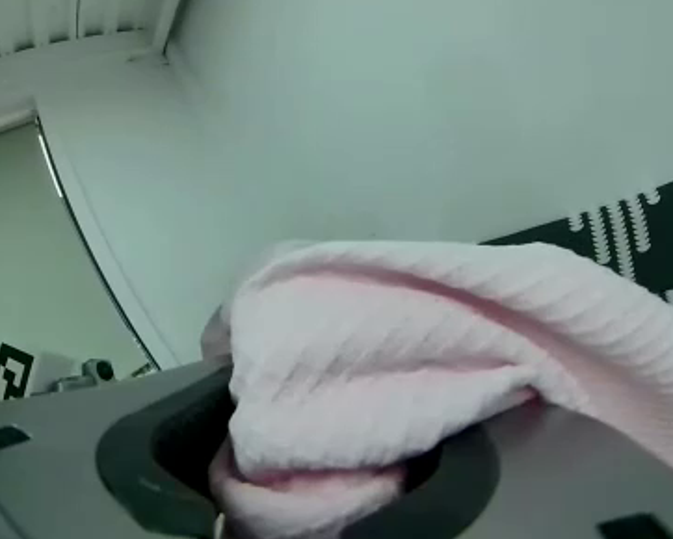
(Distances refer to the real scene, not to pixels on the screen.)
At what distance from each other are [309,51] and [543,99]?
990 mm

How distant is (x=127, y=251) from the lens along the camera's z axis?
1266 millimetres

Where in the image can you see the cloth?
(443,335)

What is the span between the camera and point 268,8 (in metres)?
1.00

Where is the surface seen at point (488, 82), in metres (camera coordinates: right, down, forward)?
(0.530, -0.591, 0.761)

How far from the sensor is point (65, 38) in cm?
92.4

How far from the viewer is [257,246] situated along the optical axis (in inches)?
69.85

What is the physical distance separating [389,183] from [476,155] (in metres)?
0.39

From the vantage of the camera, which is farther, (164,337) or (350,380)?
(164,337)

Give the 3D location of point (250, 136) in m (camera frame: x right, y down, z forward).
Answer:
(-0.529, -0.818, 1.544)

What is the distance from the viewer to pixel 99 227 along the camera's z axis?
1177 millimetres

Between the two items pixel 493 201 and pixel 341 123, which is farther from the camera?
pixel 341 123

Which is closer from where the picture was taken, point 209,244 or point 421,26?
point 421,26

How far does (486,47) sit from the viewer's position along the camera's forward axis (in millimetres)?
696

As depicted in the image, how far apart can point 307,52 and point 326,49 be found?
0.11 metres

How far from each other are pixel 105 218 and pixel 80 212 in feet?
0.46

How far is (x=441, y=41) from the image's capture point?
758mm

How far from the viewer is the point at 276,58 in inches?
45.19
